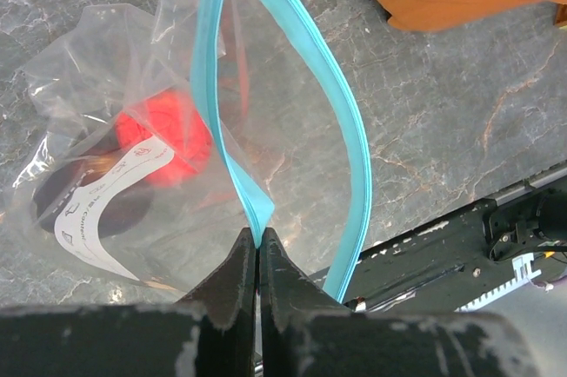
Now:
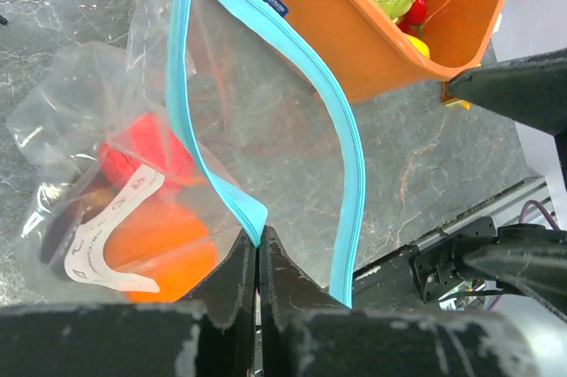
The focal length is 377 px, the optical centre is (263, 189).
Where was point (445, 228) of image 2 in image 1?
[533, 181]
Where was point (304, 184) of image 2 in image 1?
[369, 129]
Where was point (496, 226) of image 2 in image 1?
out of view
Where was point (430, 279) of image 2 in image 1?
[506, 238]
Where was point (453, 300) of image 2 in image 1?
[530, 260]
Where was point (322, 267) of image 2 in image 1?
[381, 220]
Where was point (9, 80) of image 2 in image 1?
[44, 15]
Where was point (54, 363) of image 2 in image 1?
on the gripper
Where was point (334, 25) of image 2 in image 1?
out of view
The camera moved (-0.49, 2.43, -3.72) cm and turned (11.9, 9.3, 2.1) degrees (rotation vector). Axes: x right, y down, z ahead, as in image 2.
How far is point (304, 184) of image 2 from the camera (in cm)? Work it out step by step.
Match in image 1: (369, 129)
Lens distortion: small
With the camera's turn undone = (369, 129) rotated by (-11.9, -9.3, -2.1) degrees = (304, 206)
Shift in y = 206 - 184 = 22 px
Pixels from centre = 206 - 189 = 17 px
Depth = (focal length × move down - pixels from centre × move ahead) / shift = (377 × 2.43 - 17 × (-3.72)) / 22 = (916.11 - (-63.24)) / 22 = 979.35 / 22 = 44.5 cm
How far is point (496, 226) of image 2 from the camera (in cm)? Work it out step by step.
Match in image 1: out of view, so can't triangulate
Estimated depth ≈ 62.6 cm
